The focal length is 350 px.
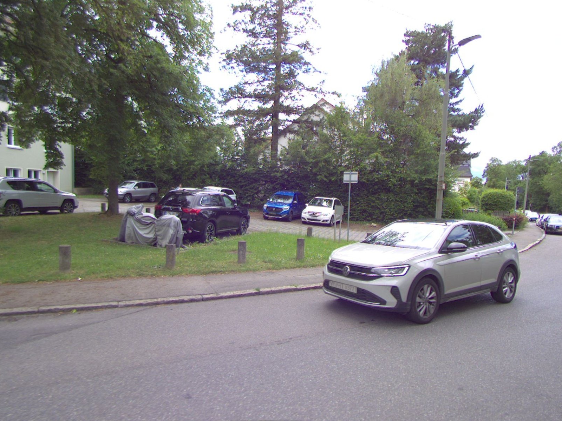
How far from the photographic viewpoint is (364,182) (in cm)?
2390

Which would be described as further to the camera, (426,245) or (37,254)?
(37,254)

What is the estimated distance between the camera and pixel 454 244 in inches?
226

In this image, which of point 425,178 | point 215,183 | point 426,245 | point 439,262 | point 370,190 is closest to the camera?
point 439,262

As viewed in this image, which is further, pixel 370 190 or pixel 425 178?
pixel 370 190

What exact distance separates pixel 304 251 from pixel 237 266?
9.54ft

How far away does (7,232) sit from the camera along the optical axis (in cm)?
1009

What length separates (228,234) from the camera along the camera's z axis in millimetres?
12778

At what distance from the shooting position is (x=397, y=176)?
862 inches

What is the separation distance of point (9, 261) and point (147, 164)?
2369 centimetres

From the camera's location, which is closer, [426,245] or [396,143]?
[426,245]

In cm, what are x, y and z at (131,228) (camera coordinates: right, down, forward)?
(-439, 50, 999)

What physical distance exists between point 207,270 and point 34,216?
9.90 metres

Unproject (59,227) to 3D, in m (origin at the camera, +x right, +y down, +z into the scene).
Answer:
(-7.56, 0.57, 11.60)

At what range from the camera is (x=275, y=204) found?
20.4m

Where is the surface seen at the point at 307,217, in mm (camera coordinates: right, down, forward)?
(1485, 372, 19784)

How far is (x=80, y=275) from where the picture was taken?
647 cm

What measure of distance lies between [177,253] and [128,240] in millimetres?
2224

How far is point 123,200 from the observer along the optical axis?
2550 cm

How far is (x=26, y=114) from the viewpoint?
12.1 meters

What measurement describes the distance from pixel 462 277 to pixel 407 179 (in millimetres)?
16798

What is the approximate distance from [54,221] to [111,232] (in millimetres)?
2909

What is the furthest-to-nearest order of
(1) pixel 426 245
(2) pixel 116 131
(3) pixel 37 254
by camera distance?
1. (2) pixel 116 131
2. (3) pixel 37 254
3. (1) pixel 426 245
